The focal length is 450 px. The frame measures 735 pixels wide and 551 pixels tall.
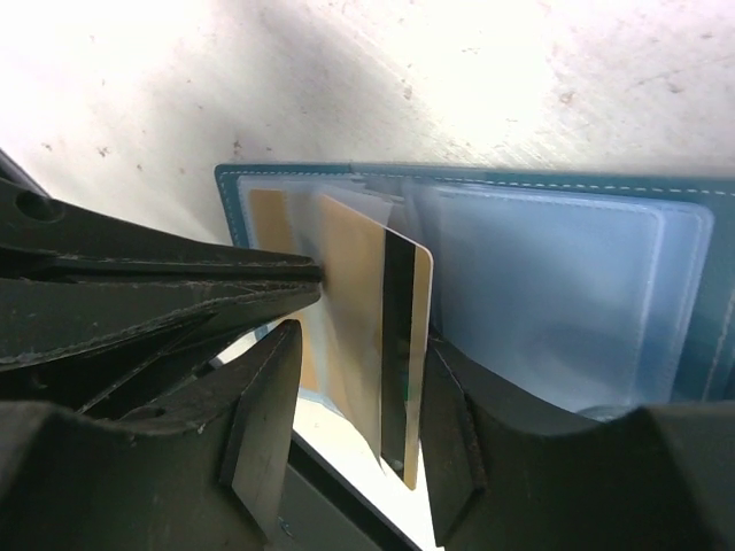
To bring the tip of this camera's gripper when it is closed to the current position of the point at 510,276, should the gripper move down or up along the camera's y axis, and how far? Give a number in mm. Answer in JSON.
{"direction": "up", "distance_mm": 18}

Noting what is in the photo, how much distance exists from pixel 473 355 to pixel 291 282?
2.41 inches

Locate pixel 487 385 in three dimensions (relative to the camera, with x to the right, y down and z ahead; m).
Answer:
(0.025, 0.022, 0.090)

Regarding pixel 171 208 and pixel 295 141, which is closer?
pixel 295 141

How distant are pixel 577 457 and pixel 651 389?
0.09 m

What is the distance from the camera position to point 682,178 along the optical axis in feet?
0.31

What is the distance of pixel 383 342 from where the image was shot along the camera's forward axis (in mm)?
138

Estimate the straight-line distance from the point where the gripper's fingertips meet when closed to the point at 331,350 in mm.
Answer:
25

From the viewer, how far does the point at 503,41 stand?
0.335ft

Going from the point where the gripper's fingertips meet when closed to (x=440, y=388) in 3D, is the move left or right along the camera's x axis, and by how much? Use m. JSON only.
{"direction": "right", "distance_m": 0.019}

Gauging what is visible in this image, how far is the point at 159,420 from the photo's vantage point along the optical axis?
2.64 inches

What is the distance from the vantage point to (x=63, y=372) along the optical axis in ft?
0.39

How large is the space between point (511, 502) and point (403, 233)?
0.285 ft

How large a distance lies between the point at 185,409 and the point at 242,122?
0.359 ft

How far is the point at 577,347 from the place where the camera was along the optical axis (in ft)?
0.39

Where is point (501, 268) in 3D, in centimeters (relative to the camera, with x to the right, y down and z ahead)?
(3.7, -0.2, 12.2)

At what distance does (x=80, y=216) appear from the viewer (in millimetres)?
108

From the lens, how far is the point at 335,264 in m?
0.14

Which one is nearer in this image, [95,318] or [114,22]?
[95,318]

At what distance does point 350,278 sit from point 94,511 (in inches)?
4.11

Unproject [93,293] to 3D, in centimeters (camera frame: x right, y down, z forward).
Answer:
(-6.2, 0.4, 10.2)

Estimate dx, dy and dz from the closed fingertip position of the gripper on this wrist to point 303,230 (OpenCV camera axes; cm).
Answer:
(-1.8, -3.3, 0.4)

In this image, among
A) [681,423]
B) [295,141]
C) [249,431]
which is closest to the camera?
[681,423]

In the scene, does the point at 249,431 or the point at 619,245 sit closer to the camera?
the point at 249,431

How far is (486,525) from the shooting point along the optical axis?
7.0cm

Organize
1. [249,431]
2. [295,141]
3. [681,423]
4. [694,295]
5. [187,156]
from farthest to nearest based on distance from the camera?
[187,156] → [295,141] → [694,295] → [249,431] → [681,423]

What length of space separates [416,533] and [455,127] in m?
0.19
